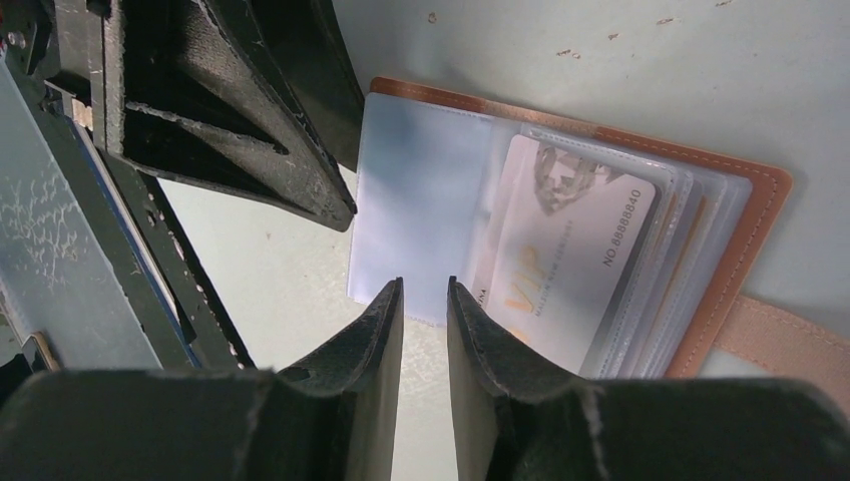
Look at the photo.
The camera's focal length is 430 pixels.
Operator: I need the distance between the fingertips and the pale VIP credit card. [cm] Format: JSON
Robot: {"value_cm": 5.3}
